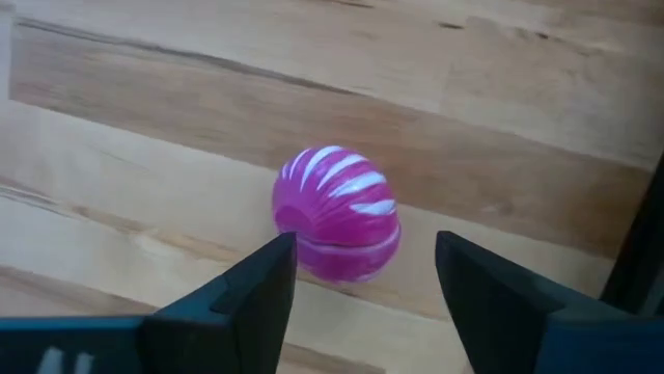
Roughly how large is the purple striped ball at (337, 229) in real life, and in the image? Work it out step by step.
Physical span: about 5.0 cm
Opposite edges: (328, 147), (343, 282)
Span in pixels = sqrt((343 - 328)^2 + (282 - 147)^2) = 136 px
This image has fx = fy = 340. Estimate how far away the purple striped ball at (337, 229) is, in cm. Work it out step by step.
Depth = focal length * physical span / span in pixels = 340 * 5.0 / 136 = 12.5 cm
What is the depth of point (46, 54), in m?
0.16
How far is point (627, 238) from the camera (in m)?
0.15
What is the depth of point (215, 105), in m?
0.16
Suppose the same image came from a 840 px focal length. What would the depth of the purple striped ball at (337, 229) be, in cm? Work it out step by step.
Depth = focal length * physical span / span in pixels = 840 * 5.0 / 136 = 30.9 cm
